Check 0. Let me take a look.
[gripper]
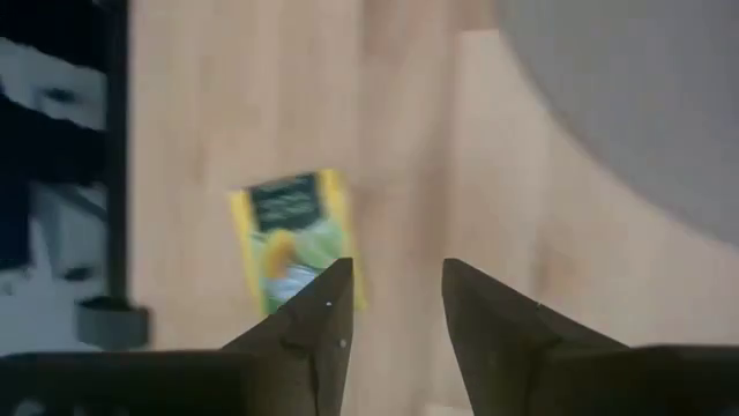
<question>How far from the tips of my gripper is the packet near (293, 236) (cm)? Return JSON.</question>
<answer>{"value_cm": 11.4}</answer>
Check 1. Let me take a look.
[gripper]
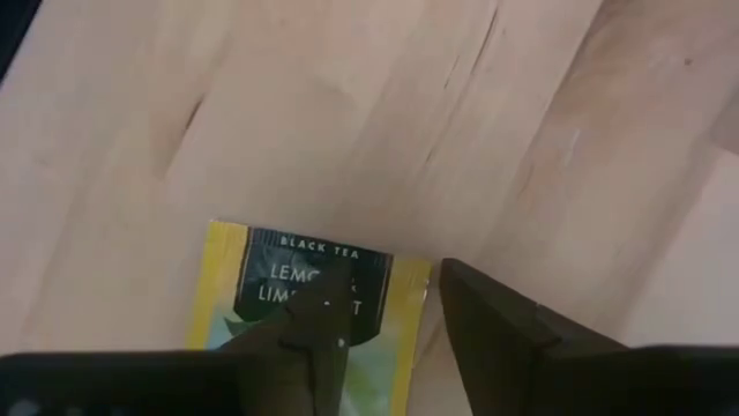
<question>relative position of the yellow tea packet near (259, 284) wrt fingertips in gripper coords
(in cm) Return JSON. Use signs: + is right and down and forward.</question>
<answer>{"right_cm": -4.2, "down_cm": 0.3, "forward_cm": 0.0}</answer>
